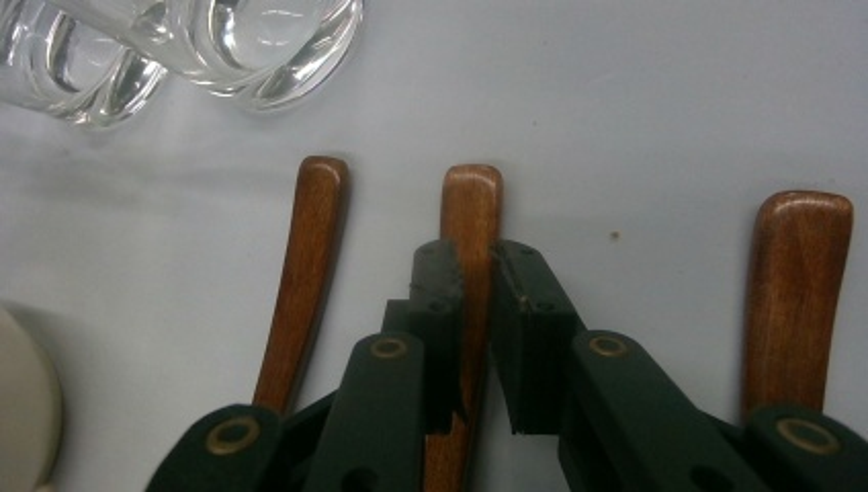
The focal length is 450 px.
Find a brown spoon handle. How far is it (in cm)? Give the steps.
Position in the image: (324, 173)
Edge pixels: (281, 280), (327, 289)
Size in the image = √((327 − 281)² + (289 − 280)²) = 47 px
True size ≈ 1.4 cm
Distance = focal length × true size ÷ size in the image = 450 × 1.4 ÷ 47 = 13.4 cm
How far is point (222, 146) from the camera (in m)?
0.150
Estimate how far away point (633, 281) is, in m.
0.106
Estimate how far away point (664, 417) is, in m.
0.053
